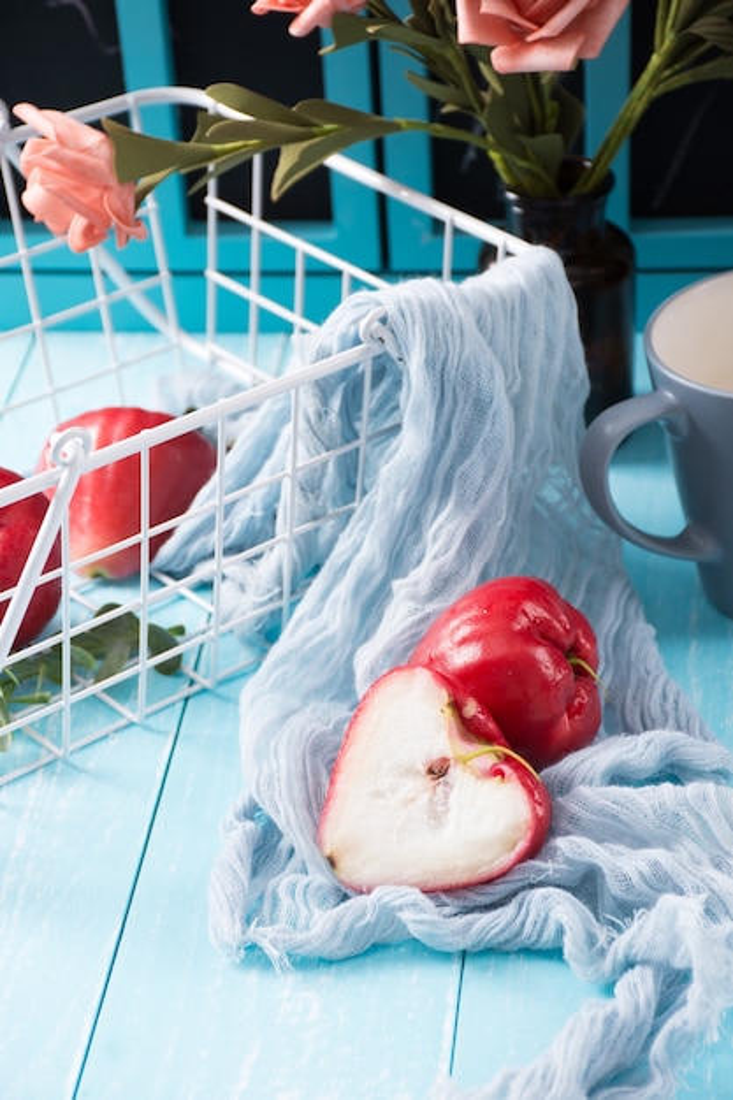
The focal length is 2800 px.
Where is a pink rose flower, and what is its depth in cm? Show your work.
Location: (74, 181)
Opposite edges: (23, 104), (118, 246)
Size in the image = √((118 - 23)² + (246 - 104)²) = 171 px
Real size ≈ 6.2 cm
Distance = focal length · real size / size in the image = 2800 · 6.2 / 171 = 101.5 cm
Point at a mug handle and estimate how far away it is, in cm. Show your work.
Location: (602, 461)
Opposite edges: (612, 406), (668, 556)
Size in the image = √((668 - 612)² + (556 - 406)²) = 160 px
Real size ≈ 6.0 cm
Distance = focal length · real size / size in the image = 2800 · 6.0 / 160 = 105.0 cm
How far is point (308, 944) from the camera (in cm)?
94.2
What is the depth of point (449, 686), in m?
0.969
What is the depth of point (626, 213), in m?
1.236
